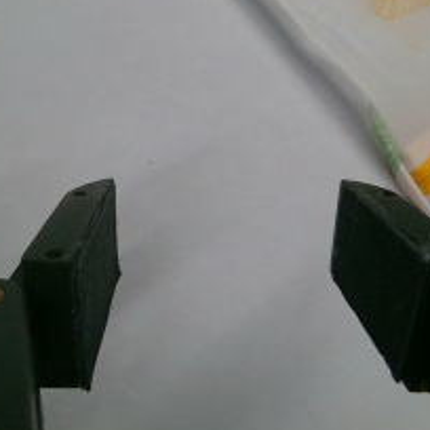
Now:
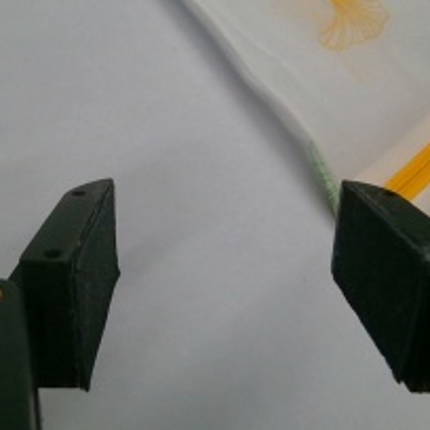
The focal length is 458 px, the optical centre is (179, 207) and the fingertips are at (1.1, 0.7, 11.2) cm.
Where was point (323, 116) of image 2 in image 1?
[380, 82]
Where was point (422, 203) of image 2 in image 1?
out of view
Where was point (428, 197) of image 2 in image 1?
out of view
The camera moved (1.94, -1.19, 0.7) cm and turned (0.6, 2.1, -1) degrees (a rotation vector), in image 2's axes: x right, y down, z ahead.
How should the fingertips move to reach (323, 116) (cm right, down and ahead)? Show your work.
In image 1: (380, 82)
Lens distortion: small
Corrected for the turn = (380, 82) rotated by (-0.6, -2.1, 1) degrees = (362, 92)
Parallax in x = 362 - 323 = 39 px
Pixels from centre = 362 - 179 = 183 px
Depth = (focal length * move right - pixels from centre * move ahead) / parallax = (458 * 1.94 - 183 * 0.7) / 39 = (888.52 - 128.1) / 39 = 760.42 / 39 = 19.5 cm
Right of the camera = (x - centre x) * depth / focal length = (323 - 179) * 19.5 / 458 = 6.1 cm
Down from the camera = (y - centre y) * depth / focal length = (116 - 207) * 19.5 / 458 = -3.9 cm
From the fingertips = (right, down, depth) - fingertips = (6.1, -3.9, 19.5) - (1.1, 0.7, 11.2) = (5.0, -4.6, 8.3) cm
Between the fingers? no
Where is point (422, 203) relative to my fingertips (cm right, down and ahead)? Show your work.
In image 1: out of view, so can't triangulate
Depth ≈ 19.2 cm
Right of the camera = (x - centre x) * depth / focal length = (422 - 179) * 19.2 / 458 = 10.2 cm
Down from the camera = (y - centre y) * depth / focal length = (203 - 207) * 19.2 / 458 = -0.2 cm
From the fingertips = (right, down, depth) - fingertips = (10.2, -0.2, 19.2) - (1.1, 0.7, 11.2) = (9.1, -0.9, 8.0) cm
Between the fingers? no
